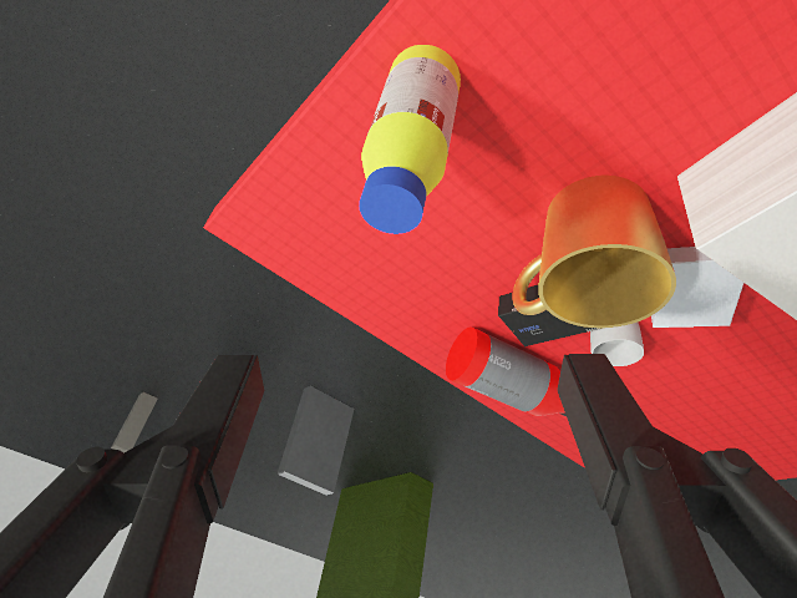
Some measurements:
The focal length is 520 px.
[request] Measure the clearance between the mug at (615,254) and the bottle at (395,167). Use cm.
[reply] About 9.3 centimeters
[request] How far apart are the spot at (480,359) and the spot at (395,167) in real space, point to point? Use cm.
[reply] About 26.4 centimeters
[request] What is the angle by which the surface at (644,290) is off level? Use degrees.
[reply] About 86°
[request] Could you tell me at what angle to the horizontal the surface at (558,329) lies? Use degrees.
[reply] About 0°
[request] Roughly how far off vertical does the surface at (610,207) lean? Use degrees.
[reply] About 5°
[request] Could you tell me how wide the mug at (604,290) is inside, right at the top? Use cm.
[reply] About 7.5 centimeters
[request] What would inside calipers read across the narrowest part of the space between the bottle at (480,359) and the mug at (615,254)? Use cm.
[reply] About 8.4 centimeters
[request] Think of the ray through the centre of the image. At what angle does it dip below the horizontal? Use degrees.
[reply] About 38°
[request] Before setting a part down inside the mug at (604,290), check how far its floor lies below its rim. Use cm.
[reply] About 6.5 centimeters
